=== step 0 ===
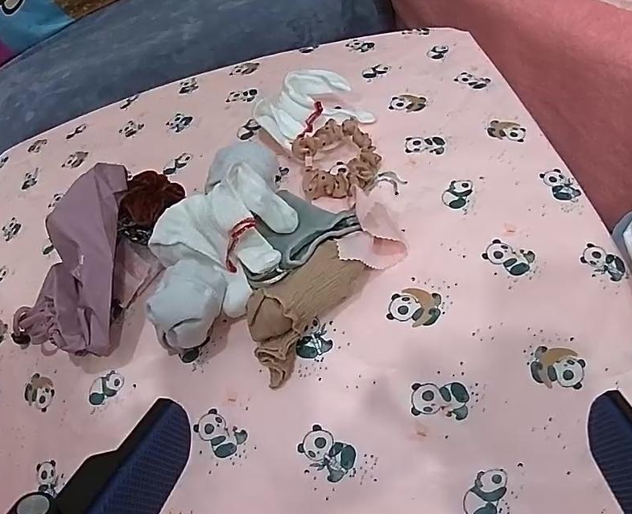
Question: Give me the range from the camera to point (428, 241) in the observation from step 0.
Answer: 13.8 inches.

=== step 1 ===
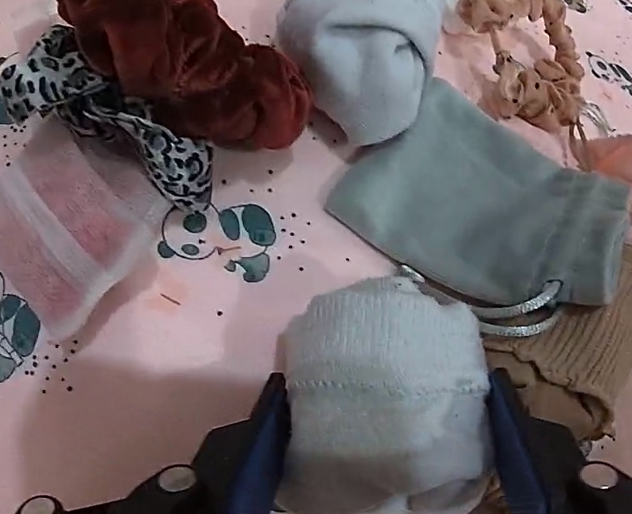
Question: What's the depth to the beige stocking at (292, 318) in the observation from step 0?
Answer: 11.8 inches.

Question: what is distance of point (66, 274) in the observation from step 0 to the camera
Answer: 13.7 inches.

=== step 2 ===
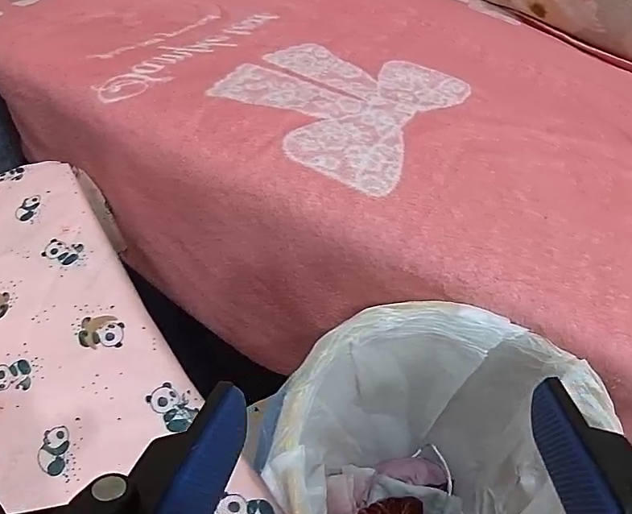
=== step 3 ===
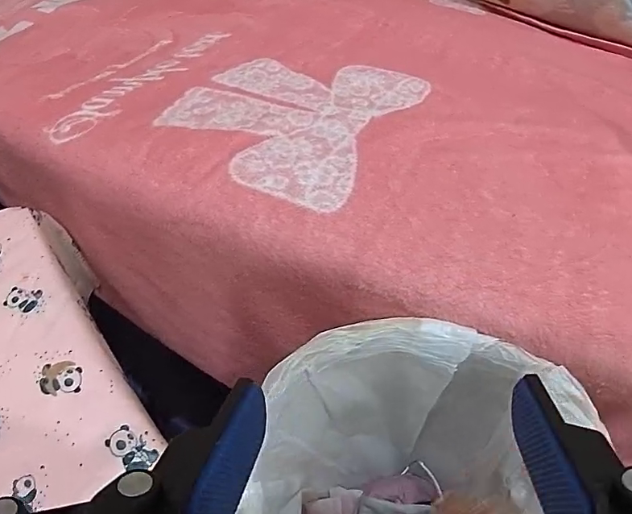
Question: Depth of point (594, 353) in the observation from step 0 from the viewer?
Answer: 10.6 inches.

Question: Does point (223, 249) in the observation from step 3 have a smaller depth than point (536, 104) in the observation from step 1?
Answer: No.

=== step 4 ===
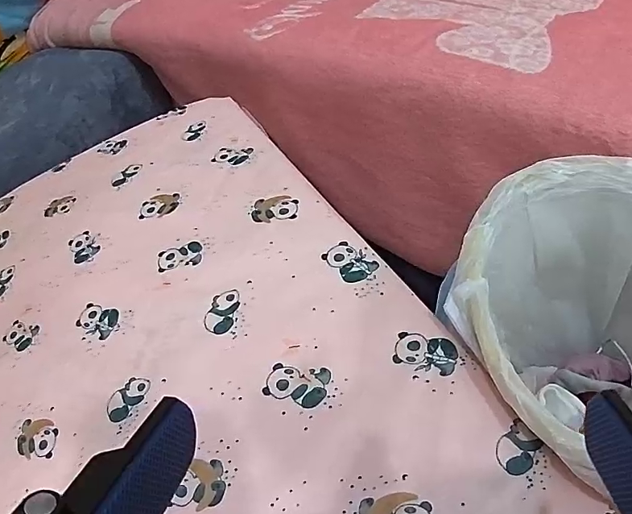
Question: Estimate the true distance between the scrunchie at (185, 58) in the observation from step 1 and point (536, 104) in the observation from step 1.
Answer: 5.4 inches.

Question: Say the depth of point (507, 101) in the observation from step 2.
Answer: 21.4 inches.

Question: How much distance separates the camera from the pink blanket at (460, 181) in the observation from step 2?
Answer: 16.7 inches.

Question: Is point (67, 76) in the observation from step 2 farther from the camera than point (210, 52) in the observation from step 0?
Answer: No.

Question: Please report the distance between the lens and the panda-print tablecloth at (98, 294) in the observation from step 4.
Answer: 12.9 inches.

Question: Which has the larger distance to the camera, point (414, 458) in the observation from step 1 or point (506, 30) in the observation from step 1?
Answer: Point (506, 30) in the observation from step 1.

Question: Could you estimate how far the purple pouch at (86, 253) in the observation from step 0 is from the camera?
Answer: 12.4 inches.

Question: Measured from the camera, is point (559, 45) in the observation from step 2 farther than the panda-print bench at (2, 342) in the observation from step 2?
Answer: Yes.

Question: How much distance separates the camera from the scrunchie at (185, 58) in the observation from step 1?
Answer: 4.4 inches.

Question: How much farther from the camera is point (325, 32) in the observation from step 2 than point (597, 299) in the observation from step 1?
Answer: 18.8 inches.

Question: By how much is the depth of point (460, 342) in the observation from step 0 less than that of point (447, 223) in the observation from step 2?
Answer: 3.5 inches.

